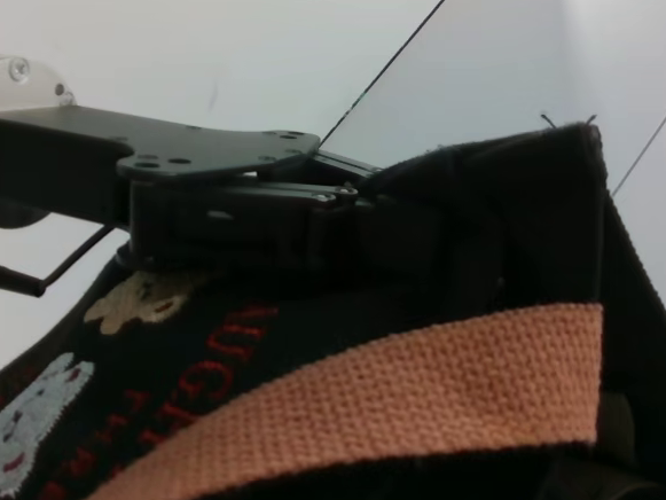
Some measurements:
Input: The spot at (x=9, y=20) closer than the spot at (x=584, y=114)?
A: No
B: Yes
Output: B
Input: Estimate how far from the lens the spot at (x=539, y=91) is.
A: 39 cm
B: 82 cm
C: 173 cm
Output: B
Input: the camera and the spot at (x=633, y=22) less than 150 cm apart?
A: Yes
B: No
Output: A
Input: I'd like the distance from the camera to the spot at (x=214, y=115).
A: 83 cm
B: 38 cm
Output: A
Input: Determine the distance from the spot at (x=641, y=198) to the spot at (x=214, y=115).
A: 26 cm
B: 87 cm
C: 48 cm
D: 157 cm
Output: C
Input: Does the spot at (x=641, y=198) sit beyond the 200 cm mark from the camera?
A: Yes
B: No
Output: B
Input: Tell me how far into the scene the spot at (x=368, y=78) sits, measured from the camera.
A: 96 cm
B: 43 cm
C: 64 cm
Output: A
